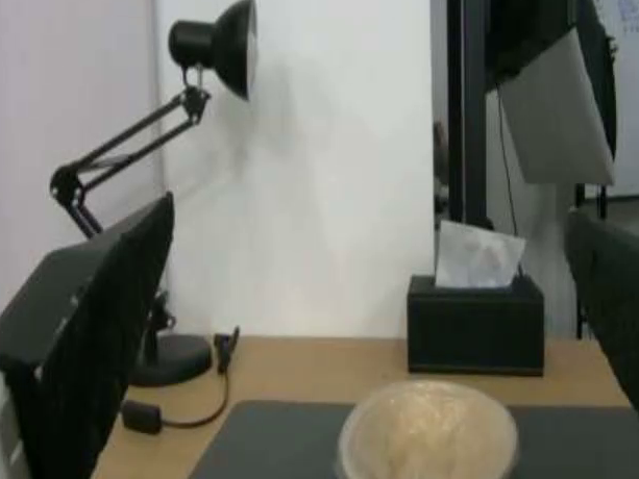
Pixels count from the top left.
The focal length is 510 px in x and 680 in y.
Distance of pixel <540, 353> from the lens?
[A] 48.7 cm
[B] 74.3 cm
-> [B]
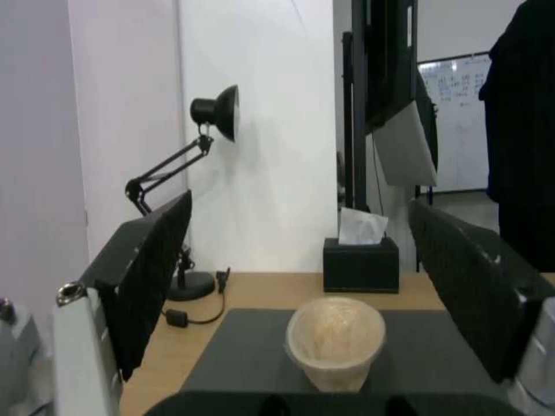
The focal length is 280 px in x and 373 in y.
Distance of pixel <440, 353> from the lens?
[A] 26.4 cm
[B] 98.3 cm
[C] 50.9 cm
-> [C]
